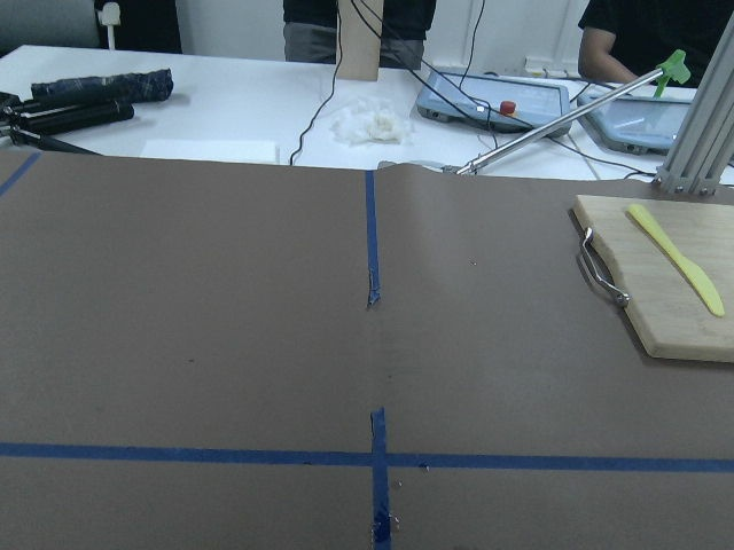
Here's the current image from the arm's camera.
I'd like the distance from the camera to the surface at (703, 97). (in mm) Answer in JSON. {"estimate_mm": 593}
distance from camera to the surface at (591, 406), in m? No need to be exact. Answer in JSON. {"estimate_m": 0.40}
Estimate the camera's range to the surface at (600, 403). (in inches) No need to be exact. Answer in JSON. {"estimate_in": 16}
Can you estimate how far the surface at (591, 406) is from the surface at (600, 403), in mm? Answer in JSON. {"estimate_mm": 9}
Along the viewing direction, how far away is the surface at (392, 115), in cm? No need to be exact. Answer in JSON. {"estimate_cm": 97}
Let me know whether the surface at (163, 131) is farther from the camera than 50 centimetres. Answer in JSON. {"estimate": true}
